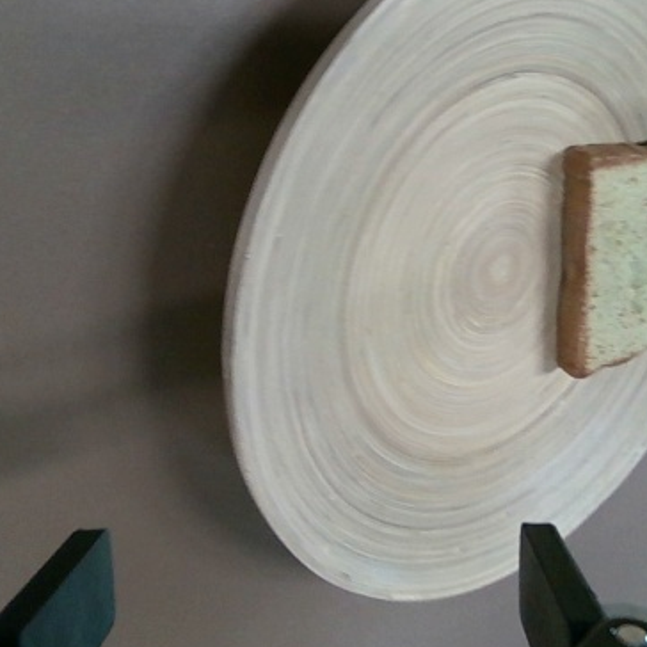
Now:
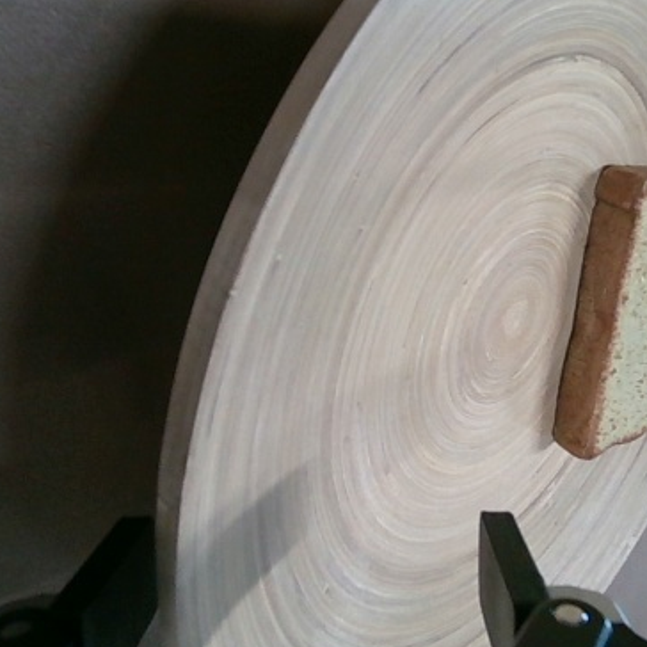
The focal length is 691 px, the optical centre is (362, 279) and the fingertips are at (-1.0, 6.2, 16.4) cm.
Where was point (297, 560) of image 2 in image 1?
[329, 430]
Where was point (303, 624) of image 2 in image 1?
[338, 474]
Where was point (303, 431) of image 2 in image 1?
[322, 344]
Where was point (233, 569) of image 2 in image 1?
[277, 423]
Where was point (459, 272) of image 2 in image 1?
[441, 237]
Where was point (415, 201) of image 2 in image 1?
[390, 190]
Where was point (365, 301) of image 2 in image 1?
[360, 260]
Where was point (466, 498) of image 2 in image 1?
[477, 406]
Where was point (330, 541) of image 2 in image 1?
[355, 422]
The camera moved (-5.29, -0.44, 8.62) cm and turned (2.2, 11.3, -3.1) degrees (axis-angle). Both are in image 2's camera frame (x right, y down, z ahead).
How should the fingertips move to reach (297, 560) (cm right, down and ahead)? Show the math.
Match in image 1: (329, 430)
Lens distortion: small
Corrected for the turn = (329, 430) rotated by (-2.2, -11.3, 3.1) degrees = (179, 457)
Parallax in x = 179 - 297 = -118 px
Pixels from centre = 179 - 362 = -183 px
Depth = (focal length · move right - pixels from centre · move ahead) / parallax = (691 · (-5.29) - (-183) · 8.62) / (-118) = (-3655.39 - (-1577.46)) / (-118) = -2077.93 / (-118) = 17.6 cm
Right of the camera = (x - centre x) · depth / focal length = (297 - 362) · 17.6 / 691 = -1.7 cm
Down from the camera = (y - centre y) · depth / focal length = (560 - 279) · 17.6 / 691 = 7.2 cm
From the fingertips = (right, down, depth) - fingertips = (-1.7, 7.2, 17.6) - (-1.0, 6.2, 16.4) = (-0.7, 1.0, 1.2) cm
Between the fingers? maybe
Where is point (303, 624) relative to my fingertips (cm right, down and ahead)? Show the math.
Match in image 1: (338, 474)
Lens distortion: small
Corrected for the turn = (338, 474) rotated by (-2.2, -11.3, 3.1) degrees = (186, 504)
Parallax in y = 504 - 624 = -120 px
Pixels from centre = 504 - 279 = 225 px
Depth = (focal length · move down - pixels from centre · move ahead) / parallax = (691 · (-0.44) - 225 · 8.62) / (-120) = (-304.04 - 1939.5) / (-120) = -2243.54 / (-120) = 18.7 cm
Right of the camera = (x - centre x) · depth / focal length = (303 - 362) · 18.7 / 691 = -1.6 cm
Down from the camera = (y - centre y) · depth / focal length = (624 - 279) · 18.7 / 691 = 9.3 cm
From the fingertips = (right, down, depth) - fingertips = (-1.6, 9.3, 18.7) - (-1.0, 6.2, 16.4) = (-0.6, 3.1, 2.3) cm
Between the fingers? no
